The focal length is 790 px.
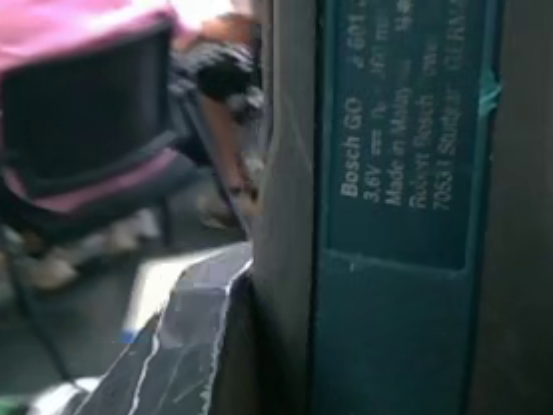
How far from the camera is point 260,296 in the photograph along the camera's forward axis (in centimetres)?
7.8

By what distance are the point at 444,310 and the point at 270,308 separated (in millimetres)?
18

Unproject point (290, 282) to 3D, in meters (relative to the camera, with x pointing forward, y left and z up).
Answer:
(0.072, -0.001, -0.007)

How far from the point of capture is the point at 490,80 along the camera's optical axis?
0.195 ft

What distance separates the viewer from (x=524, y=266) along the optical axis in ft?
0.214

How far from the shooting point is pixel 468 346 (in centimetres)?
6.8

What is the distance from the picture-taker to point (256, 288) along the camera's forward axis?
7.9cm

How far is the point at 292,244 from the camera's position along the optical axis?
0.071m

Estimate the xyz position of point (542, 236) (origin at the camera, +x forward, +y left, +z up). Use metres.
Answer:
(0.064, -0.023, -0.002)

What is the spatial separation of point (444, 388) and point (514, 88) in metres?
0.028

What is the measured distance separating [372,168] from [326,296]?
13 mm

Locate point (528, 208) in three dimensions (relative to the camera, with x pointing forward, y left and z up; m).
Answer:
(0.063, -0.021, 0.000)

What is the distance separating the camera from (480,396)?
2.75 inches

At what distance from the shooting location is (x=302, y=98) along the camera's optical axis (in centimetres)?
6.5

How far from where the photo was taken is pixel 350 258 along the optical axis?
0.224ft

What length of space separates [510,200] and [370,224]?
12 millimetres
